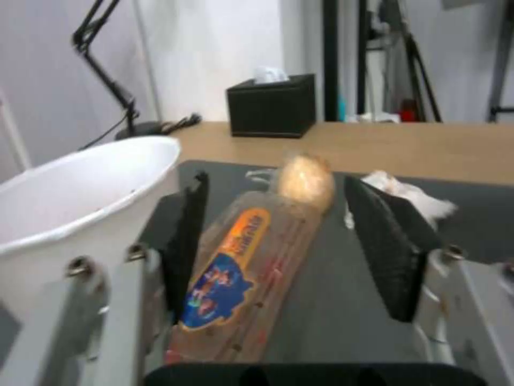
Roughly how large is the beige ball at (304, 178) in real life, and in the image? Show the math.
Physical span ≈ 7.1 cm
Endpoints: (282, 169), (334, 191)
Span in the image = √((334 - 282)² + (191 - 169)²) = 56 px
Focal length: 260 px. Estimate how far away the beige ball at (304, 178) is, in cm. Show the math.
Distance = focal length · physical span / span in the image = 260 · 7.1 / 56 = 33.0 cm
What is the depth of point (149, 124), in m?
0.82
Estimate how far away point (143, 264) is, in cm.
7.7
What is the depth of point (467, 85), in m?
2.22
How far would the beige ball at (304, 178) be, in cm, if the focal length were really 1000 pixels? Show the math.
Distance = focal length · physical span / span in the image = 1000 · 7.1 / 56 = 126.8 cm
